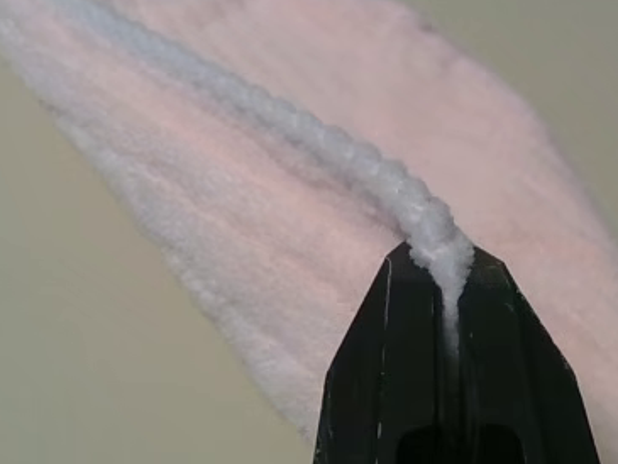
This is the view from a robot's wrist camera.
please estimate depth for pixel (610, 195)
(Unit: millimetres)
242

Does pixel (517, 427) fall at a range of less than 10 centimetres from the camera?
Yep.

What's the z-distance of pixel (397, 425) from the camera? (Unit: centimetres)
8.0

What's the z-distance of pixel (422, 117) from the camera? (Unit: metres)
0.240

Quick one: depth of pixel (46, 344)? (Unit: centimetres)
22.7

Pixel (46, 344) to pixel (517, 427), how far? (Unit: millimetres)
186

